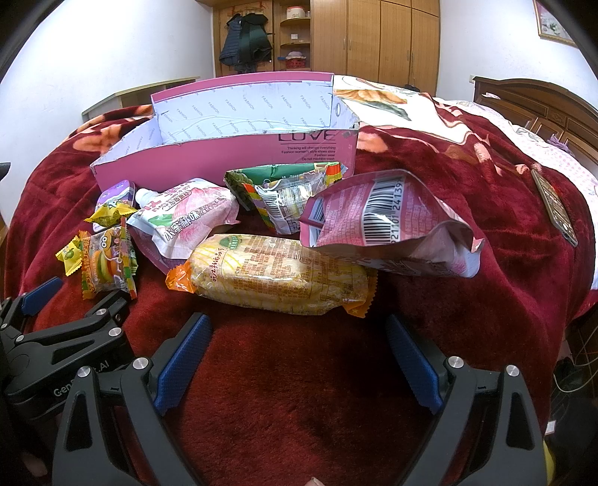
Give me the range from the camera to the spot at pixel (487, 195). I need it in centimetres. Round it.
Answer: 19 cm
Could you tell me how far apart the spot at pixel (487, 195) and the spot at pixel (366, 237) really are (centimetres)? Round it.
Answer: 23 cm
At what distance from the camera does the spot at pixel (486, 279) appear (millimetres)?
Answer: 106 mm
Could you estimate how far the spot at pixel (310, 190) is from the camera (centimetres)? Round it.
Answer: 13 cm
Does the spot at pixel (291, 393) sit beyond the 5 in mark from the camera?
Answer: No
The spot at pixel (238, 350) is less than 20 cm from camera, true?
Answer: Yes
